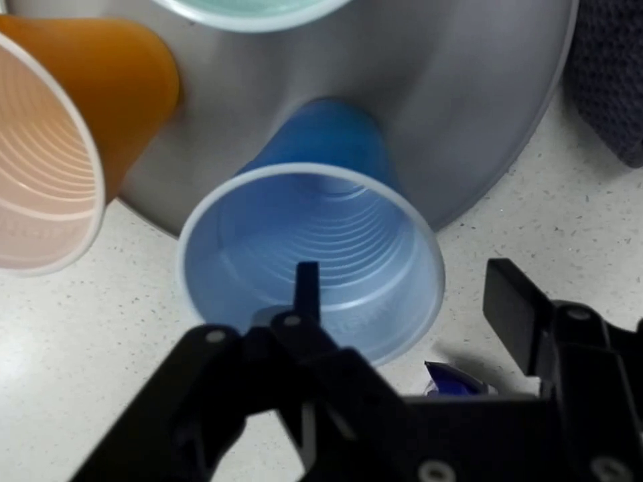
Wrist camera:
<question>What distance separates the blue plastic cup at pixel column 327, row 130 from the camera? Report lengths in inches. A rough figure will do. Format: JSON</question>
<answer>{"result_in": 8}</answer>
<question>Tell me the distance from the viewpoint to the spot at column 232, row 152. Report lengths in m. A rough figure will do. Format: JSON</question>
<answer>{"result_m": 0.27}</answer>
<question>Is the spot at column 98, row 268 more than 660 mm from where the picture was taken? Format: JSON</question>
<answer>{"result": false}</answer>
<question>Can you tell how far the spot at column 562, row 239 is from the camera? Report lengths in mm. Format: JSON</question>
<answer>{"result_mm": 285}</answer>
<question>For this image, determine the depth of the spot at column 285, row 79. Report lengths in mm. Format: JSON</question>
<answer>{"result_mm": 250}</answer>
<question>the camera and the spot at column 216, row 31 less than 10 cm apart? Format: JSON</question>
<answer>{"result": false}</answer>
